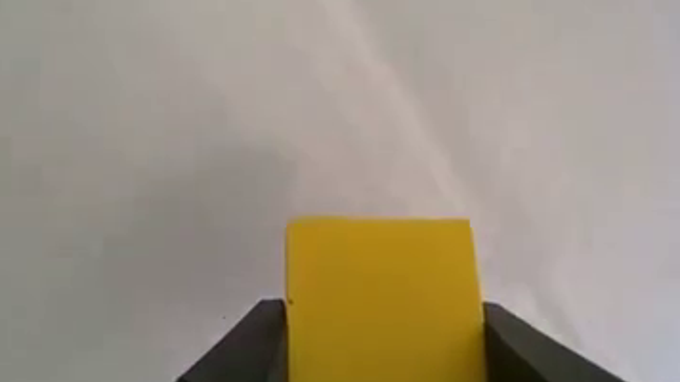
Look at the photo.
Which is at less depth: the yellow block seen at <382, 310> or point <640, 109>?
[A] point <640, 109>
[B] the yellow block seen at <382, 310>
B
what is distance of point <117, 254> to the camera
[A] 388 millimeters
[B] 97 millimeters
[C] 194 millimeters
C
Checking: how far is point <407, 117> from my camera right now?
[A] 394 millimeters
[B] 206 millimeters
B
